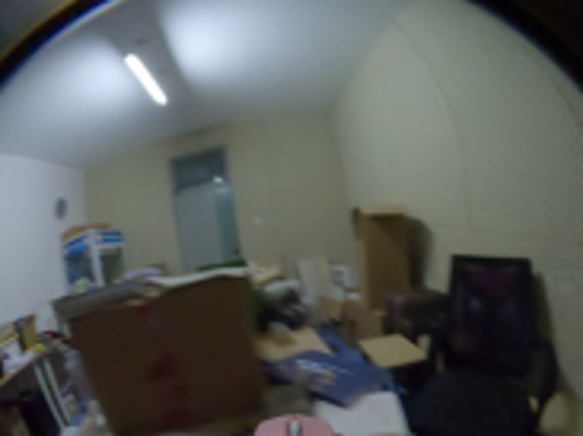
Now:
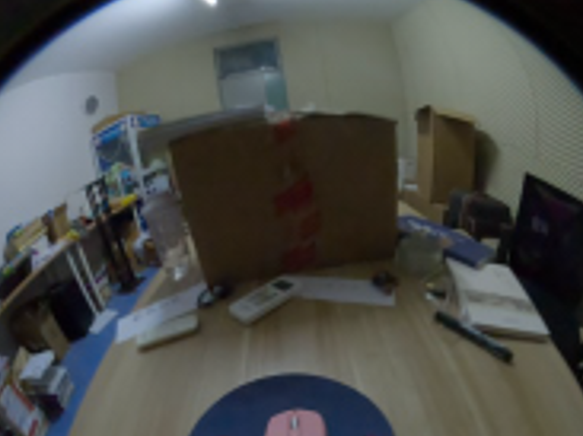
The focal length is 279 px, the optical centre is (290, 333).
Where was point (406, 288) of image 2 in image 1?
out of view
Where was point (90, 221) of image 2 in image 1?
[57, 336]
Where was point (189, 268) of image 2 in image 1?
[109, 415]
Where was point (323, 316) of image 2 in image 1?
out of view
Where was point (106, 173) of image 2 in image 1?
[73, 287]
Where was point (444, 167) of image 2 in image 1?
[378, 270]
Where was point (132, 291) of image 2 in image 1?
hidden
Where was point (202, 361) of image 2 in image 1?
out of view
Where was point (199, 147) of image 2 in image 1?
[87, 326]
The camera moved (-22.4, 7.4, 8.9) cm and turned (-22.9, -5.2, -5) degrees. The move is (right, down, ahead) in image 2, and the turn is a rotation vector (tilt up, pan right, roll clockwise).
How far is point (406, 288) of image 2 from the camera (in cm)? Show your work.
Same point in image 1: out of view, so can't triangulate
Estimated depth ~ 48.1 cm
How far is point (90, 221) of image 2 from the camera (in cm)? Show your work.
Same point in image 1: (57, 336)
Lens distortion: too large to triangulate
Estimated depth ~ 197.5 cm
